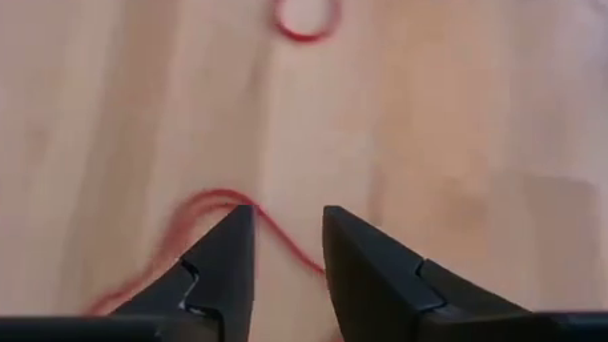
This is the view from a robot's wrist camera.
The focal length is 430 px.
**What's the camera depth reading for pixel column 334, row 328?
A) 17.0 inches
B) 6.3 inches
C) 10.3 inches
D) 27.8 inches**
B)

**Estimate how far from the lens pixel column 494, row 190 is.
A) 7.1 inches
B) 3.9 inches**
A)

**What is the Euclidean distance between pixel column 182, row 188 and pixel column 438, row 270?
A) 3.2 inches
B) 4.5 inches
C) 6.3 inches**
B)

**Ranking pixel column 77, row 124 and pixel column 438, row 270 by distance from the camera, which comes out farther?
A) pixel column 77, row 124
B) pixel column 438, row 270**
A)

**How far back from the lens is pixel column 182, row 188?
A) 4.0 inches
B) 6.5 inches**
B)

**What's the length of the vector from pixel column 278, row 296 to pixel column 77, row 124?
A) 4.1 inches
B) 2.5 inches**
A)

